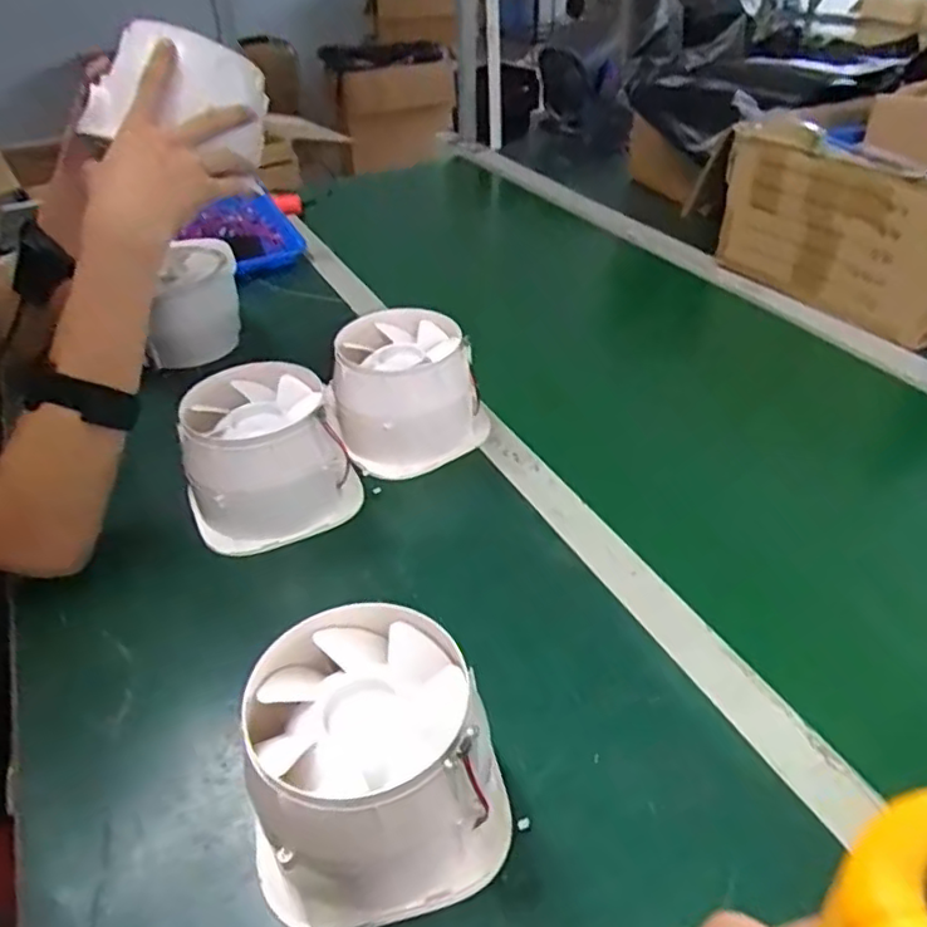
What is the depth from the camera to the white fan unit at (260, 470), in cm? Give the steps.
Edge pixels: (232, 366), (290, 544)
Real span across the line of sight: about 15.8 cm
Apparent span = sqrt((290 - 232)^2 + (544 - 366)^2) = 187 px
Focal length: about 740 px
Depth = focal length * real span / apparent span = 740 * 15.8 / 187 = 62.5 cm
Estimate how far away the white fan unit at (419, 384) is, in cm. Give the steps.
Edge pixels: (407, 307), (407, 479)
Real span across the line of sight: about 16.0 cm
Apparent span = 479 - 307 = 172 px
Depth = focal length * real span / apparent span = 740 * 16.0 / 172 = 68.8 cm
